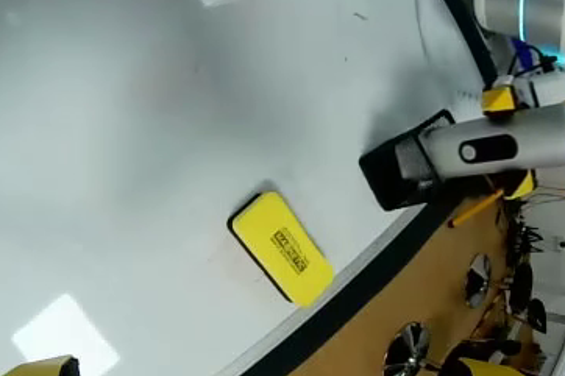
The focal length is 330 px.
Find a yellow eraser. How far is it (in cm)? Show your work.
Pixel: (266, 227)
Edges: (260, 268), (306, 232)
Size in pixels = √((306 − 260)² + (268 − 232)²) = 58 px
Actual size ≈ 5.3 cm
Depth = focal length × actual size / size in pixels = 330 × 5.3 / 58 = 30.2 cm
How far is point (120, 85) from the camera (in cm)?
25.1
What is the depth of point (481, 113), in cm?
50.2
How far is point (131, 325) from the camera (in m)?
0.26
